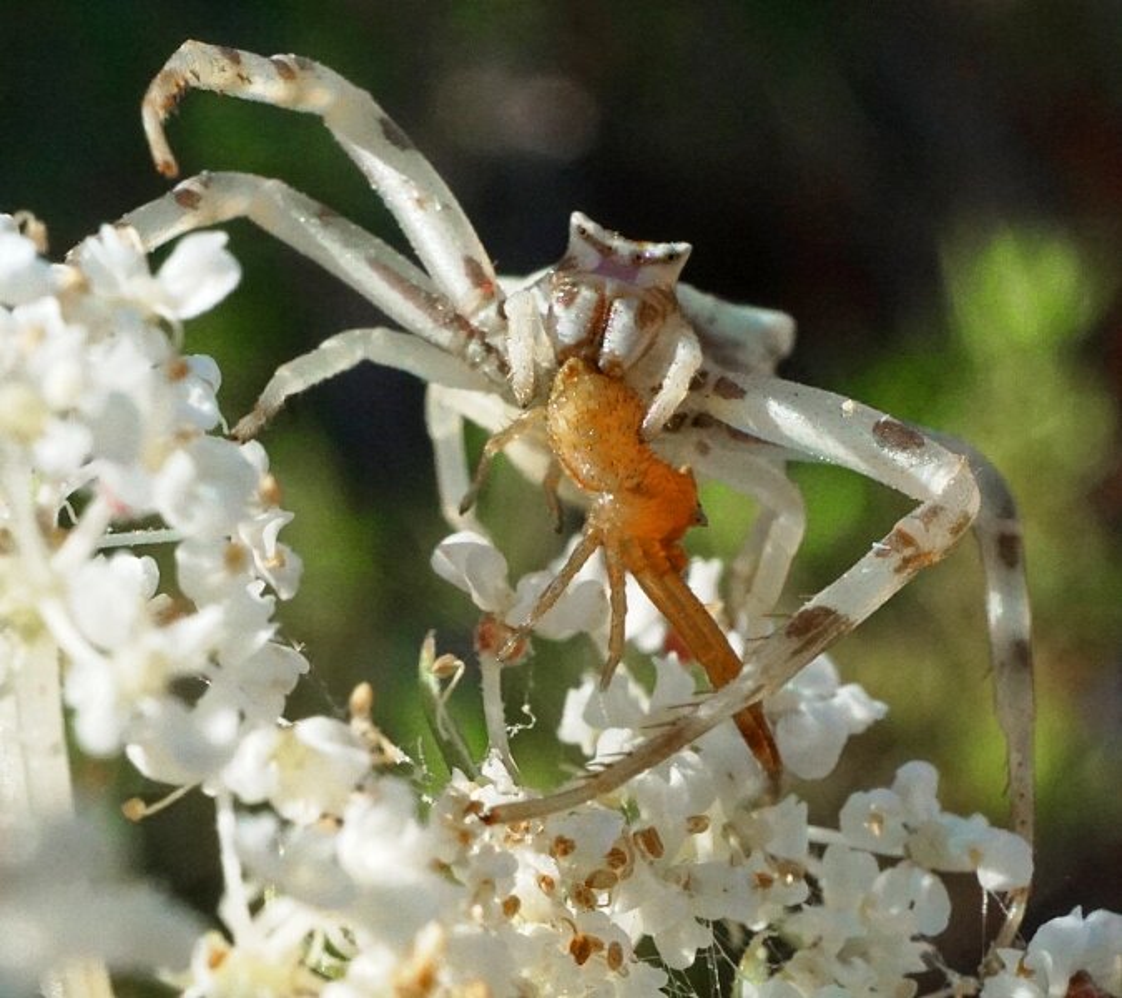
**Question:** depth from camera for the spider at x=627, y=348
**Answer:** roughly 4.5 centimeters

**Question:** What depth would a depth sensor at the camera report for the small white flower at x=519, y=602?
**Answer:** roughly 4.2 centimeters

